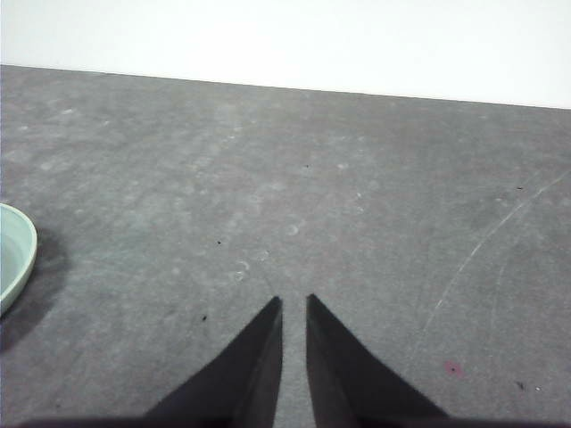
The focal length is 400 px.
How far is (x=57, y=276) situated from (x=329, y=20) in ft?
1.799

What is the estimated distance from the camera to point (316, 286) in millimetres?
298

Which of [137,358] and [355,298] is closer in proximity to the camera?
[137,358]

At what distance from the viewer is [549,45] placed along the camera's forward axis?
60.3 cm

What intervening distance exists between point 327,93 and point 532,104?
330 millimetres

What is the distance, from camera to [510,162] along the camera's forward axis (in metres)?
0.480

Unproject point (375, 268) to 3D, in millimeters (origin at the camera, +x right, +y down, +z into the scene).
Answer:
(65, 44, 316)

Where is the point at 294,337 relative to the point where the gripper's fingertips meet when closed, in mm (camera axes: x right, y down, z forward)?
(0, 51, 136)

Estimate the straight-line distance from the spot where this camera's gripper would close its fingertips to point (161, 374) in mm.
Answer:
149

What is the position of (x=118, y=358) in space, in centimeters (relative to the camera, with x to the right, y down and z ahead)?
(-10.4, 8.8, 24.2)

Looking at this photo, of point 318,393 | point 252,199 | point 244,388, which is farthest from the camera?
point 252,199

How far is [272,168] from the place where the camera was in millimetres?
454

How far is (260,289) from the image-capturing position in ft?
0.967

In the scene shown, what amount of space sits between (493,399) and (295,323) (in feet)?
0.403

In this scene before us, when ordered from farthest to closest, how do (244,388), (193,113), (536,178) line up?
(193,113), (536,178), (244,388)

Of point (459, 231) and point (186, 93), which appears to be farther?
point (186, 93)

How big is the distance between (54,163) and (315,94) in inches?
16.19

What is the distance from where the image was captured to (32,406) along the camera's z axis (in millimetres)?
215

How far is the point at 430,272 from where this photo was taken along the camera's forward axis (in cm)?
31.5

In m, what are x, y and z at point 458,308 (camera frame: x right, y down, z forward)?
(0.117, 0.067, 0.285)

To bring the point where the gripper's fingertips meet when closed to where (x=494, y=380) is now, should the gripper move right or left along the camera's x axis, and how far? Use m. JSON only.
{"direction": "right", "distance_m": 0.118}

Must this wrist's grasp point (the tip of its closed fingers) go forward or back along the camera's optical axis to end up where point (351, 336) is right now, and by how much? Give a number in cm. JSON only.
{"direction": "back", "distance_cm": 2.9}

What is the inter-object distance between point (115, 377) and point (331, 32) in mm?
596

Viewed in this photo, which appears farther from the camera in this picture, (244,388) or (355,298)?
(355,298)

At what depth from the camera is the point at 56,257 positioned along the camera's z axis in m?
0.317

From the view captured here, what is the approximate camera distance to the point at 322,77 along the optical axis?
2.278 ft

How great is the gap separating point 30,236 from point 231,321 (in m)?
0.167
